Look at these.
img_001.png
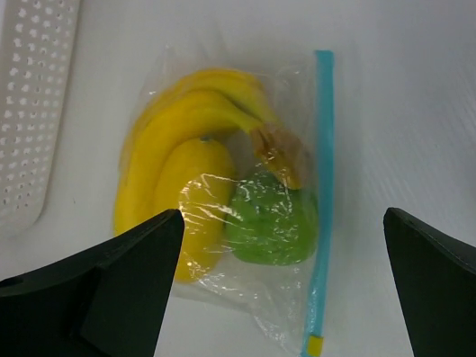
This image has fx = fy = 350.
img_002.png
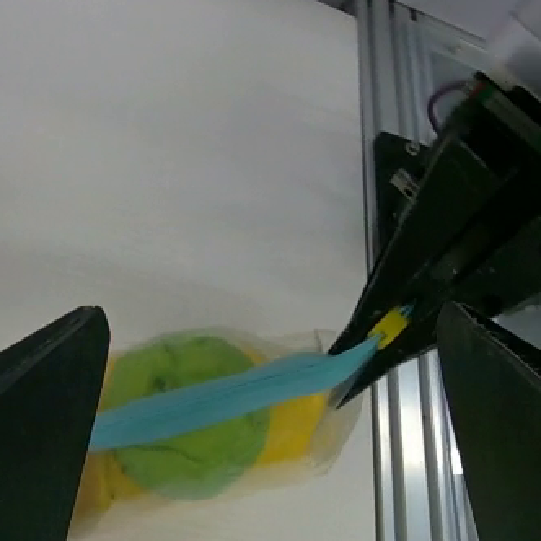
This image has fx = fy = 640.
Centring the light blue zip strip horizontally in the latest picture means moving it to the right.
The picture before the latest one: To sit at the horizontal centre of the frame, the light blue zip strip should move left.
